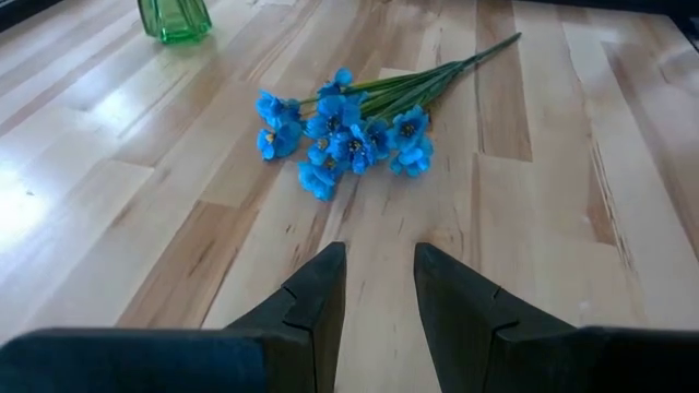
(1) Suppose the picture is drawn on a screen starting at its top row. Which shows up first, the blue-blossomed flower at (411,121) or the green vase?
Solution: the green vase
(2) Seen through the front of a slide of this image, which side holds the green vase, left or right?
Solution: left
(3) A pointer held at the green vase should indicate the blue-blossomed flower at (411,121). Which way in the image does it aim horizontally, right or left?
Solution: right
